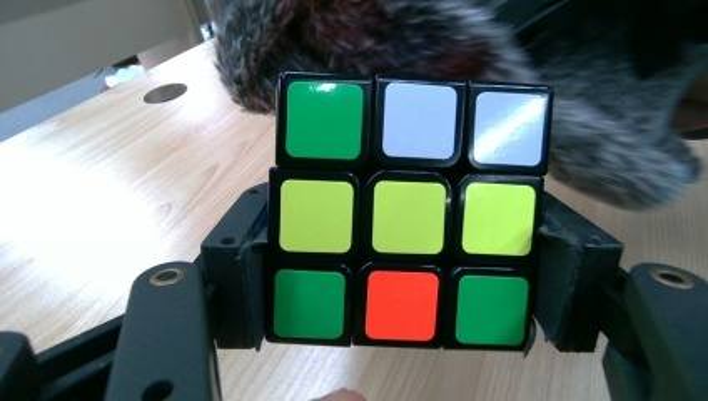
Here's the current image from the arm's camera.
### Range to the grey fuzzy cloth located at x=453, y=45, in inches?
3.9 in from the camera.

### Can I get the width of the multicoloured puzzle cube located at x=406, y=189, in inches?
2.3 in wide.

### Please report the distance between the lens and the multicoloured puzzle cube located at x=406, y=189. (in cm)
The camera is 7.5 cm from the multicoloured puzzle cube located at x=406, y=189.

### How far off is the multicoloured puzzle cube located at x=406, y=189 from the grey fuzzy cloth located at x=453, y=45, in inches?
Somewhere around 1.9 in.

